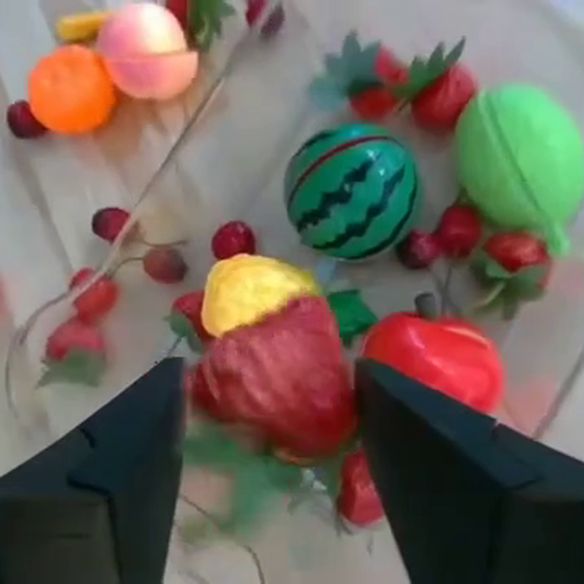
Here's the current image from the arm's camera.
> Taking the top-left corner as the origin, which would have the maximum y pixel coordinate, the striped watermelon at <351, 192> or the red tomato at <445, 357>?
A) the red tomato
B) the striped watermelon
A
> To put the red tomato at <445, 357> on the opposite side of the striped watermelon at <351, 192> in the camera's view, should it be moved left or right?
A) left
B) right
A
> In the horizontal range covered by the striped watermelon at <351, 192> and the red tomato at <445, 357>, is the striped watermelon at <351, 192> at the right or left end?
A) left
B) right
A
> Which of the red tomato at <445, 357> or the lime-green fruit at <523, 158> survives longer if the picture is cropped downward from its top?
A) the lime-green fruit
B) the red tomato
B
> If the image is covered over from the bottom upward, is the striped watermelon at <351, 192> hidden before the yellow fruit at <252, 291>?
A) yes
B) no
B
